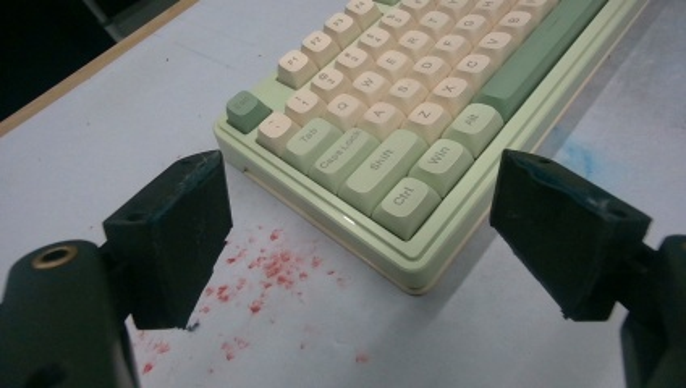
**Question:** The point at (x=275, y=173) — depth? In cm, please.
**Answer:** 16.5 centimetres

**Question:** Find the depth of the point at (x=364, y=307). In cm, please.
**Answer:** 14.3 centimetres

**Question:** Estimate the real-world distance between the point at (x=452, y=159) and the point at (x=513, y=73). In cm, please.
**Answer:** 5.6 centimetres

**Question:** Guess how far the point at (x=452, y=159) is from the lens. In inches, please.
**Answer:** 5.5 inches

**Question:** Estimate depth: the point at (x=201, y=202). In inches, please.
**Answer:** 3.4 inches

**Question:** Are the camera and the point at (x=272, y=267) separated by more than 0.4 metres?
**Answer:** nope

